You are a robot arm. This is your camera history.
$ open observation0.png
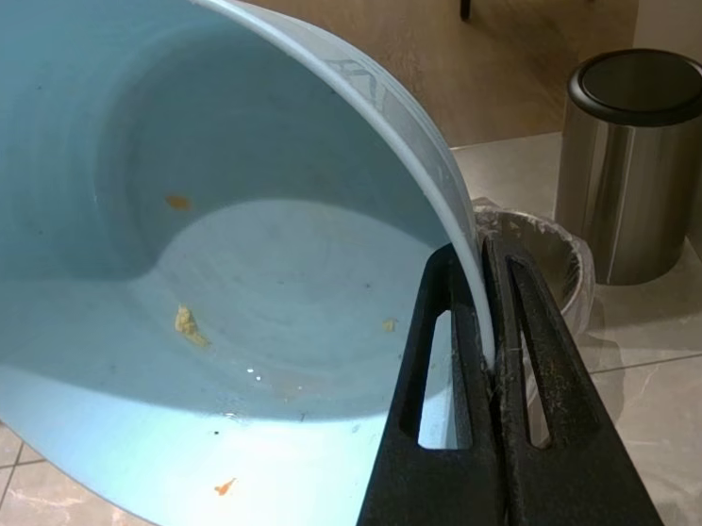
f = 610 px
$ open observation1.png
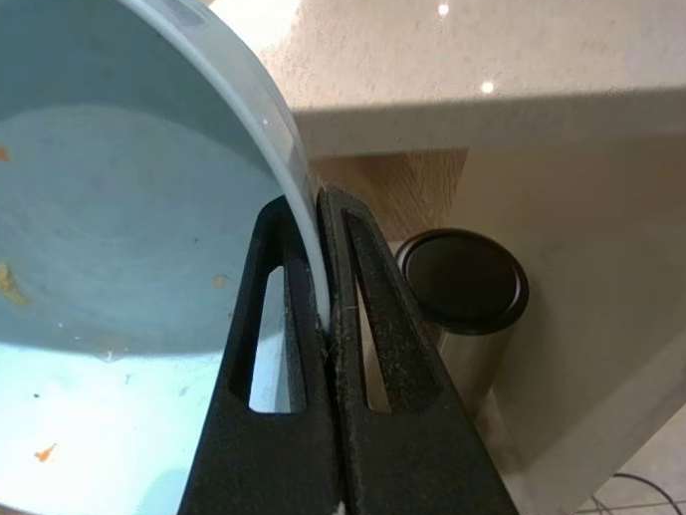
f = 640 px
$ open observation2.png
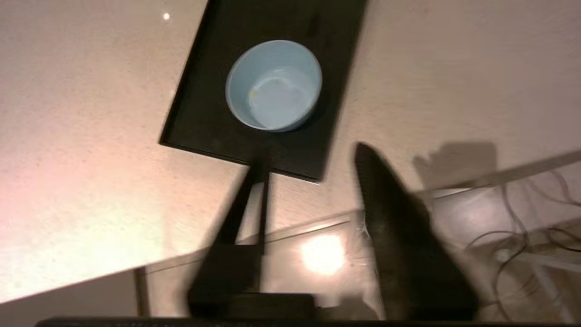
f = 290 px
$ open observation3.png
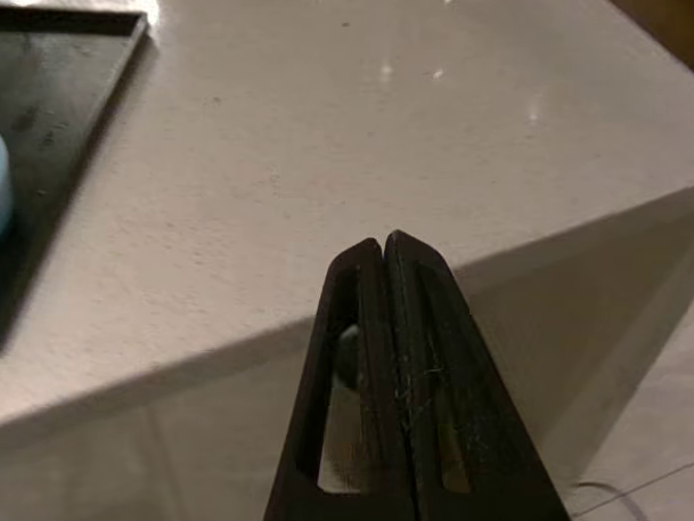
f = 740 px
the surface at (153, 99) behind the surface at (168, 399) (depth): 0.16 metres.
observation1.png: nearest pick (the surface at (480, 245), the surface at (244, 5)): The surface at (244, 5).
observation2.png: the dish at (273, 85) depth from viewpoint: 0.43 metres.
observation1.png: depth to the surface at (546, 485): 1.07 metres.
